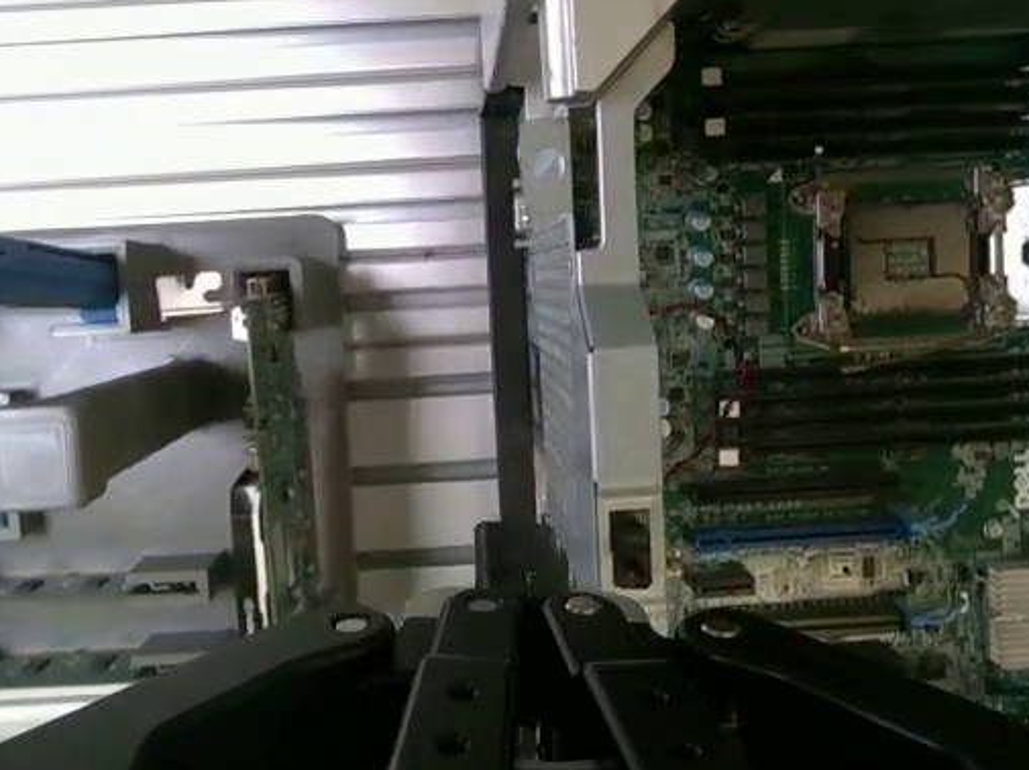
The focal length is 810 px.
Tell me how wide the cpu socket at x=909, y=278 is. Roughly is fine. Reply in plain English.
Looks like 80mm.
